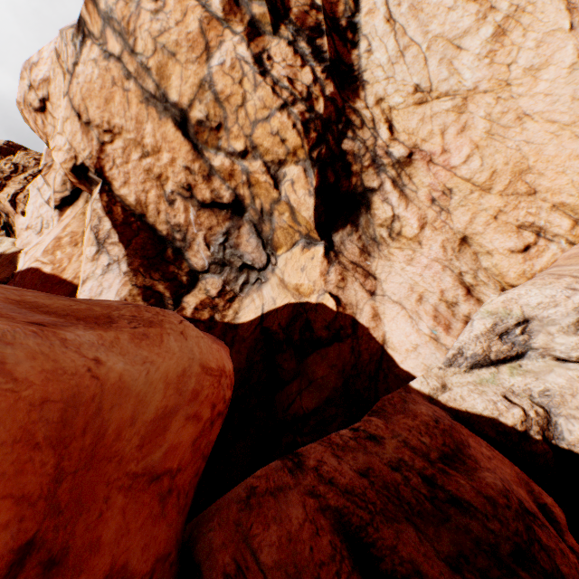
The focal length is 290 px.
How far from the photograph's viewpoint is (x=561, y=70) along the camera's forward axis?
11594 millimetres

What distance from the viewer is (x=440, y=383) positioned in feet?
27.7

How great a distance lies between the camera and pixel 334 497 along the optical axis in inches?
211

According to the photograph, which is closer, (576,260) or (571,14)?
(576,260)

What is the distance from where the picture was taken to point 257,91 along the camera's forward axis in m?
12.0

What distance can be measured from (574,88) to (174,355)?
17.2m

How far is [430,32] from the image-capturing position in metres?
13.0

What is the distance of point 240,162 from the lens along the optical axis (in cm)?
1327

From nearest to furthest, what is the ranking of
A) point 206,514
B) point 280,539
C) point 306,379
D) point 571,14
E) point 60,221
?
point 280,539
point 206,514
point 306,379
point 571,14
point 60,221

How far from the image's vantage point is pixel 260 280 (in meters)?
15.5

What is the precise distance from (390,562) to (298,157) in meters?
12.5

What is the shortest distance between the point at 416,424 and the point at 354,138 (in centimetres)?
1139

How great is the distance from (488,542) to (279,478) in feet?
12.5

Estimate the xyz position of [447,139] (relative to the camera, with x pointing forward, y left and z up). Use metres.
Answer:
(12.46, -6.80, 6.44)

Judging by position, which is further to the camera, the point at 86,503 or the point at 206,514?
the point at 206,514

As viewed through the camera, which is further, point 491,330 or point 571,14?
point 571,14

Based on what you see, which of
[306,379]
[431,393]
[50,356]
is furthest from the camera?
[306,379]

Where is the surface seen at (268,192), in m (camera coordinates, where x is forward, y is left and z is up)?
(13.27, 0.97, 4.46)

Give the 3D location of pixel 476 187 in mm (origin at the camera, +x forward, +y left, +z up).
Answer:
(11961, -7719, 4205)

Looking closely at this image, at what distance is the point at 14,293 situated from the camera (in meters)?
4.23

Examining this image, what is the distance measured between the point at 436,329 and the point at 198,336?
8249mm

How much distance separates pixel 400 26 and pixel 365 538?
18486mm

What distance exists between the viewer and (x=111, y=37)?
1304 centimetres
